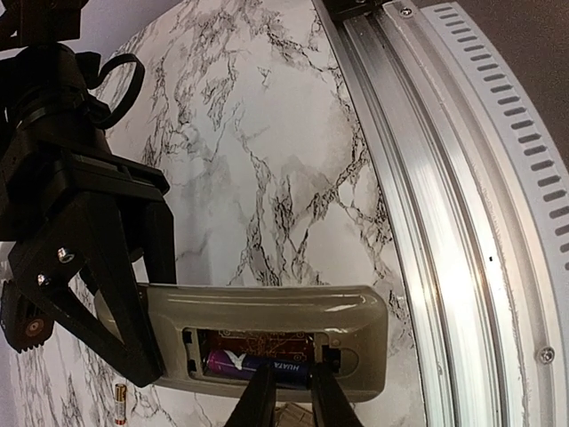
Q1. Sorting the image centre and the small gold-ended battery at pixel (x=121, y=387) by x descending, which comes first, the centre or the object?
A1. the centre

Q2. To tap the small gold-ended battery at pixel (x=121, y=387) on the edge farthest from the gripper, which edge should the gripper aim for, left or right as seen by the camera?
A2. left

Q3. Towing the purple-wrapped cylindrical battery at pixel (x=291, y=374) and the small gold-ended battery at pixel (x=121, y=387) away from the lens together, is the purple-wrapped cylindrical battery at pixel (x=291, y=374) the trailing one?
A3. yes

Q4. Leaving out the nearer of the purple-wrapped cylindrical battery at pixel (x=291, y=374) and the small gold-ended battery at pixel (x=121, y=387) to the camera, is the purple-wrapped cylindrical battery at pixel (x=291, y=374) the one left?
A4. no

